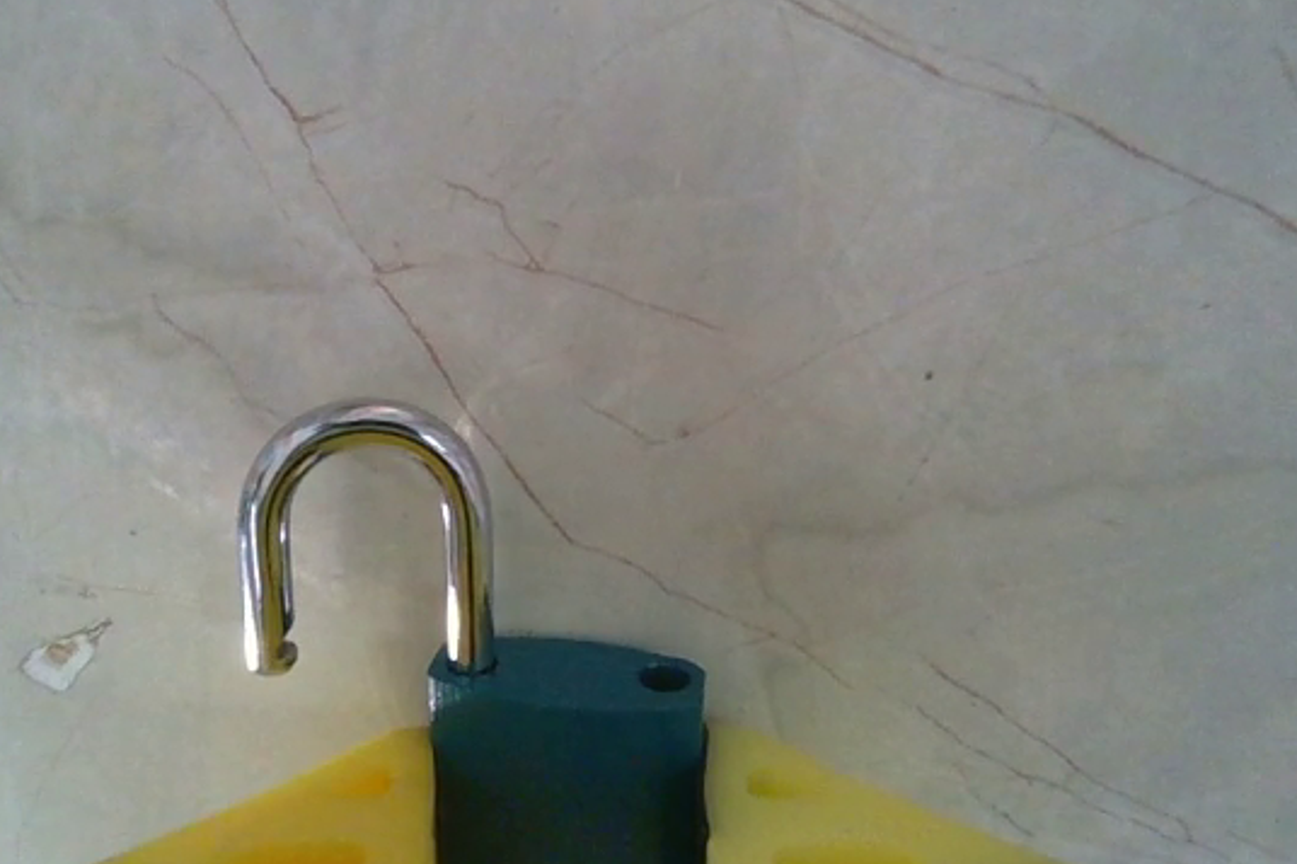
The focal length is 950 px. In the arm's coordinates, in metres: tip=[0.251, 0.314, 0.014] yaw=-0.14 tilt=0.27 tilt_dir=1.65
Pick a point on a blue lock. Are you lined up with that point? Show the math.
Blue lock: pixel (565, 778)
Where the gripper would land: (567, 787)
Gap right in the image ≈ 0.000 m
Gap up in the image ≈ 0.007 m
Image right, in the arm's axes = (cos(yaw), sin(yaw)) = (cos(-0.14), sin(-0.14)) = (0.990, -0.140)
Image up, in the arm's axes = (-sin(yaw), cos(yaw)) = (0.140, 0.990)
Move = gap right × image right + gap up × image up = 0.000 × (0.990, -0.140) + 0.007 × (0.140, 0.990) = (0.001, 0.007) m
Target = tip + move = (0.251, 0.314) + (0.001, 0.007) = (0.252, 0.321) m
Length of the move = √(0.001² + 0.007²) = 0.007 m
Lined up (within 0.02 m)? 0.007 < 0.02, so yes
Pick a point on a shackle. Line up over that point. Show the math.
Shackle: pixel (369, 424)
Where the gripper would land: (567, 787)
Gap right in the image ≈ -0.017 m
Gap up in the image ≈ 0.037 m
Image right, in the arm's axes = (cos(yaw), sin(yaw)) = (cos(-0.14), sin(-0.14)) = (0.990, -0.140)
Image up, in the arm's axes = (-sin(yaw), cos(yaw)) = (0.140, 0.990)
Move = gap right × image right + gap up × image up = -0.017 × (0.990, -0.140) + 0.037 × (0.140, 0.990) = (-0.012, 0.039) m
Target = tip + move = (0.251, 0.314) + (-0.012, 0.039) = (0.239, 0.353) m
Length of the move = √((-0.012)² + 0.039²) = 0.041 m
Lined up to begin with (within 0.02 m)? 0.041 ≥ 0.02, so no
